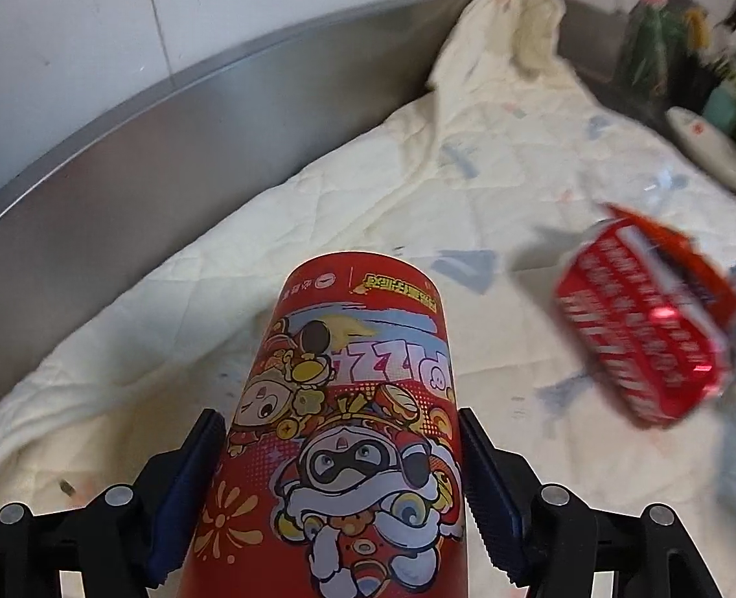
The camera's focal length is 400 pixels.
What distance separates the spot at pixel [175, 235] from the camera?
8.3 inches
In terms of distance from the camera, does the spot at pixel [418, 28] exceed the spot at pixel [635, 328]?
yes
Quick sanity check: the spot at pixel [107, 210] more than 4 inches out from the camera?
yes
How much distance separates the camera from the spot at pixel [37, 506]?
5.4 inches
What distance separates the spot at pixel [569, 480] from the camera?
6.6 inches
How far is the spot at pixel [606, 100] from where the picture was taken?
18.2 inches
